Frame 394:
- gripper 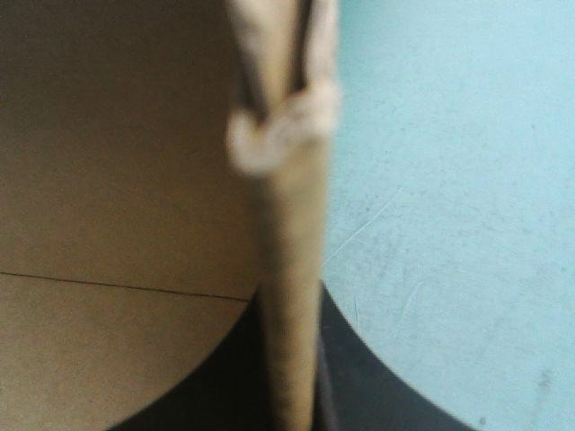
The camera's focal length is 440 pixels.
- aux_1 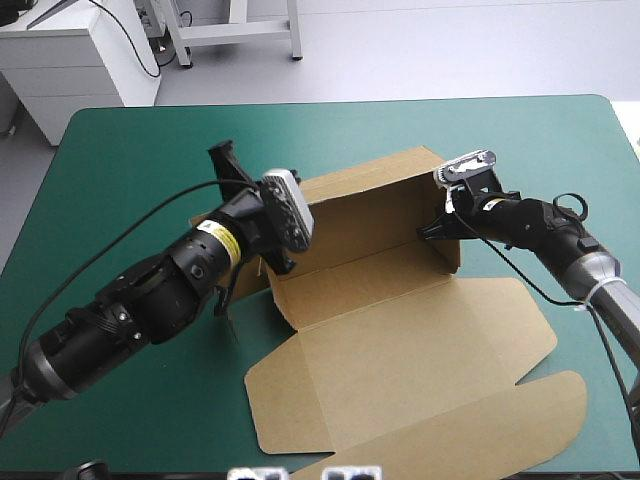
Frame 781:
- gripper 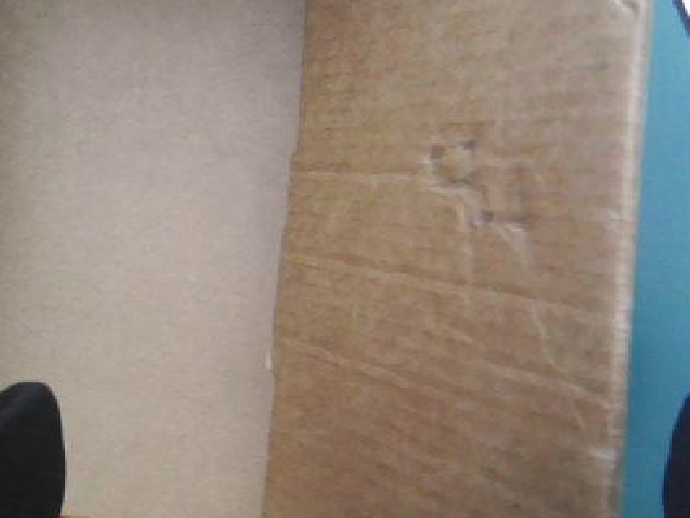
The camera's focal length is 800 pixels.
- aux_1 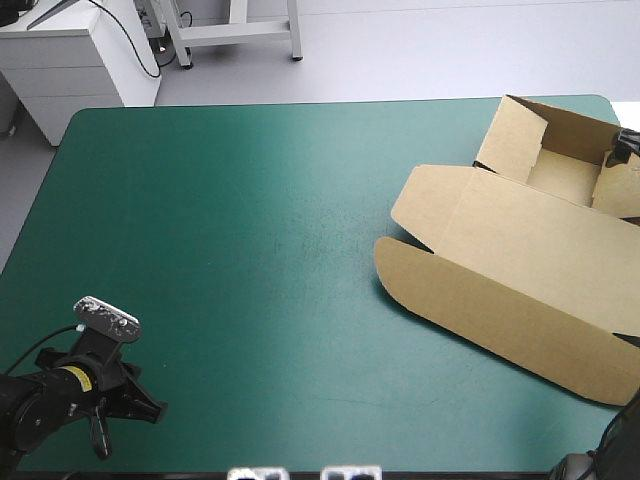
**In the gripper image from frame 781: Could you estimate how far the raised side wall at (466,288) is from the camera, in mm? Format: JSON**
{"result_mm": 150}

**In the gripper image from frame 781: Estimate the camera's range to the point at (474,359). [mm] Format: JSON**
{"result_mm": 148}

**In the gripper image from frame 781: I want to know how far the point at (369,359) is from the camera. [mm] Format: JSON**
{"result_mm": 173}

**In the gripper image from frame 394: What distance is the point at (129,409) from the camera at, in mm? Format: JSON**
{"result_mm": 211}

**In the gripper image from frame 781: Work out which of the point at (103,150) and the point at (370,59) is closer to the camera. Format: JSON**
{"result": "point at (370,59)"}

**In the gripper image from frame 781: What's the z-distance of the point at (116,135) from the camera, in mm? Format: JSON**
{"result_mm": 251}

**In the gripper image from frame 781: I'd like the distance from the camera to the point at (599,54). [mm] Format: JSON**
{"result_mm": 128}

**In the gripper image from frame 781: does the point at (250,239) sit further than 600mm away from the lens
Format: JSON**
{"result": false}

